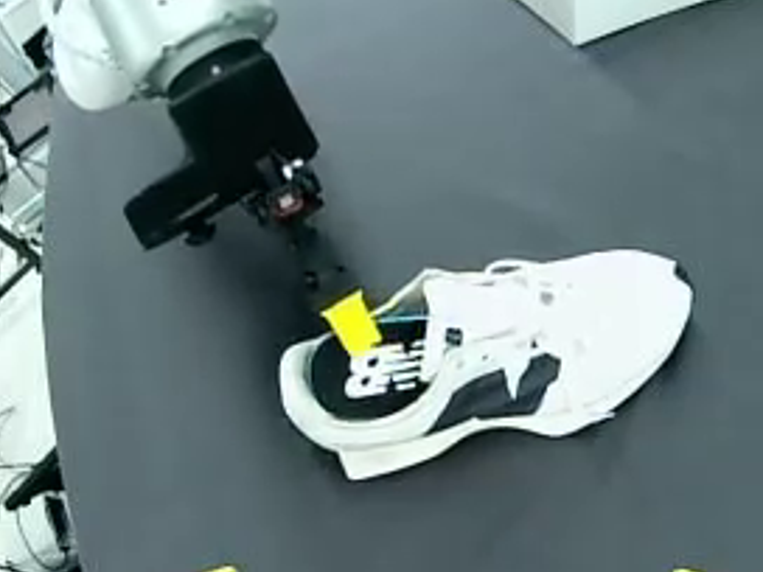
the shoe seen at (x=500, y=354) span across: 11 centimeters
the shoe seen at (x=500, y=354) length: 28 centimeters
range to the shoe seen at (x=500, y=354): 36 centimeters
